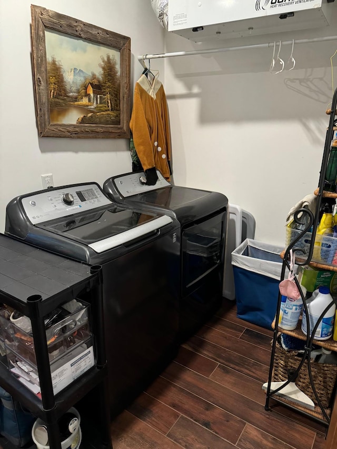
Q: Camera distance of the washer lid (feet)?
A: around 6.5 ft
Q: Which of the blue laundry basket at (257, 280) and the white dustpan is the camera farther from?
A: the blue laundry basket
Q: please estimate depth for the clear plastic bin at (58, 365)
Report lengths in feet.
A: around 5.1 ft
